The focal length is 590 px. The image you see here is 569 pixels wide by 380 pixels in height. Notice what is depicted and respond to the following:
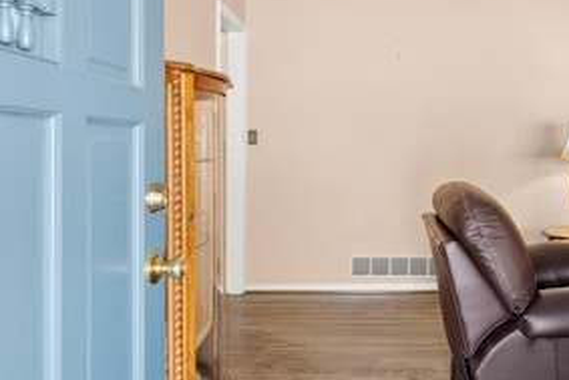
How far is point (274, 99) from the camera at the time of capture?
4761 millimetres

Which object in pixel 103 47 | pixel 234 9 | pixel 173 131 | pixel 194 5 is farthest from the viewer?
pixel 234 9

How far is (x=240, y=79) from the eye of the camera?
4722 millimetres

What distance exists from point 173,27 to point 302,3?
6.55 feet

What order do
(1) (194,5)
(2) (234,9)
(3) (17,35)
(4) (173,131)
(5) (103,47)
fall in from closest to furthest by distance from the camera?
(3) (17,35) < (5) (103,47) < (4) (173,131) < (1) (194,5) < (2) (234,9)

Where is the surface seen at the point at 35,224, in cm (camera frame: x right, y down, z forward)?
(-30, 4, 80)

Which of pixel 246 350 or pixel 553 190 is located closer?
pixel 246 350

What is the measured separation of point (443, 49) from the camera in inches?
180

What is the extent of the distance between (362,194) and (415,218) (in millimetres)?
463

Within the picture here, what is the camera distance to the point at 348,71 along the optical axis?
468 cm

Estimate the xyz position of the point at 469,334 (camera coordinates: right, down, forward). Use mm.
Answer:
(673, 520, 2109)

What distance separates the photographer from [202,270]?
7.06 feet

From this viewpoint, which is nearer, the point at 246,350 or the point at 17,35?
the point at 17,35

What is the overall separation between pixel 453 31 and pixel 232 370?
3.03m

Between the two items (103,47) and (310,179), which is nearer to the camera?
(103,47)

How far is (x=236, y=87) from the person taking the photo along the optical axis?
4689 mm

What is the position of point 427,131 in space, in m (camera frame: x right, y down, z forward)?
(1.16, -0.47, 4.64)

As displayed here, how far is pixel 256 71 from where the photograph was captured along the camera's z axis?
4754 millimetres

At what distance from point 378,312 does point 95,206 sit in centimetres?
343

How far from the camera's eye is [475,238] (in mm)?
2011

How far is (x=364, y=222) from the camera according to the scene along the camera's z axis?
15.6ft

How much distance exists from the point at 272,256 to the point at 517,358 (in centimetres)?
295

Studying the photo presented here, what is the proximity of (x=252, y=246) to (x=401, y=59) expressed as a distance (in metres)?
1.91
